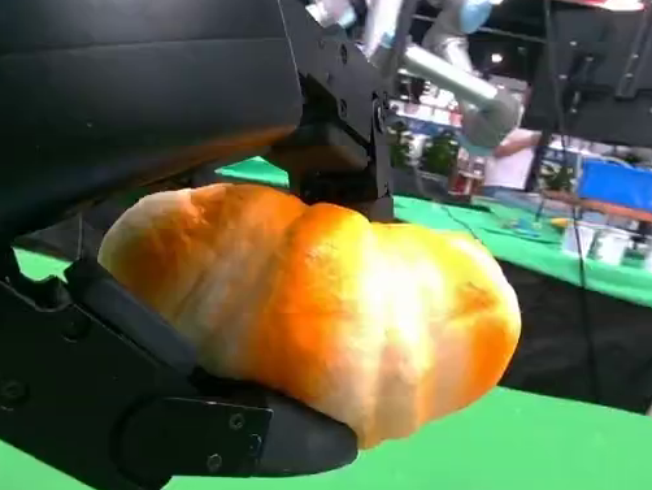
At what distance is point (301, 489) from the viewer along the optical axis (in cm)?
28.6

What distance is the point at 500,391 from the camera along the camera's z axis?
47.8 cm

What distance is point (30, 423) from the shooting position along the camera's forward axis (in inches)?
2.93

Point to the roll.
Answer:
(318, 302)

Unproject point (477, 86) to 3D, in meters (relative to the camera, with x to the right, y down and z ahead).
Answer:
(0.457, -0.481, 1.587)

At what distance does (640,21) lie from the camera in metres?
2.269

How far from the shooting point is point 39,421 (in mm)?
75

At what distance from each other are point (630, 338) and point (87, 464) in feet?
3.274

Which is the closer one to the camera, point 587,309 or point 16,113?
point 16,113

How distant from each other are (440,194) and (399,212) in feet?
1.064

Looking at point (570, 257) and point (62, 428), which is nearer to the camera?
point (62, 428)

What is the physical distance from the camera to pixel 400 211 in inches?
37.83

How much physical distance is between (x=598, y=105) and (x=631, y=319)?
184.0 cm

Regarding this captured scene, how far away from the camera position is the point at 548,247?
3.028ft

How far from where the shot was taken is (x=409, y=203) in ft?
3.485

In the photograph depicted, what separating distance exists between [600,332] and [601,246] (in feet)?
0.501

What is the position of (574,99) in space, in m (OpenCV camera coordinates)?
(1.157, -0.679, 2.438)
